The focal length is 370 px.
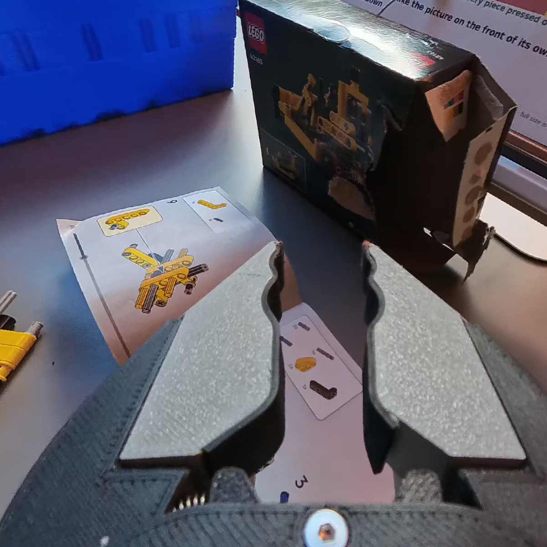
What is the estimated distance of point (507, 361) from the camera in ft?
0.25

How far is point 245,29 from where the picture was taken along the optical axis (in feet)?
0.79

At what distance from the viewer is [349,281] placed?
0.24 metres

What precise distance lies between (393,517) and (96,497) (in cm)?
4.6

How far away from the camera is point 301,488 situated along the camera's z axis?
6.11 inches

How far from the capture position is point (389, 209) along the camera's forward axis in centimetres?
22.7

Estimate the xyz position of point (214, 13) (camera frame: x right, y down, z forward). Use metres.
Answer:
(-0.048, -0.239, 0.355)

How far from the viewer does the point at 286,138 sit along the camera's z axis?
10.64 inches

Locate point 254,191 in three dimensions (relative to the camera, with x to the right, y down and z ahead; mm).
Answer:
(-11, -65, 301)

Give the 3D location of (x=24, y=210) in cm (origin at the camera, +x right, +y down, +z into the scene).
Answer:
(-16.6, -4.3, 28.3)

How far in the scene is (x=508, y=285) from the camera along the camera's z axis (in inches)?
9.15

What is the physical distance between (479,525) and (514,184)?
0.20 meters

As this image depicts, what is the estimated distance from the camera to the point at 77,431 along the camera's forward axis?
0.07 metres

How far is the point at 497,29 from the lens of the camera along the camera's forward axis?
0.681ft
